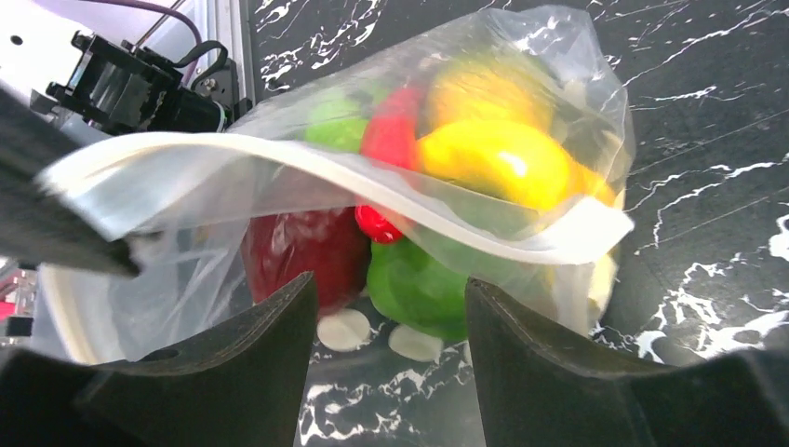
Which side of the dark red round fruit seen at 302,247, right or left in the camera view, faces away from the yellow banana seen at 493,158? left
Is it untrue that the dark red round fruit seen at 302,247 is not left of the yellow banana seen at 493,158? yes
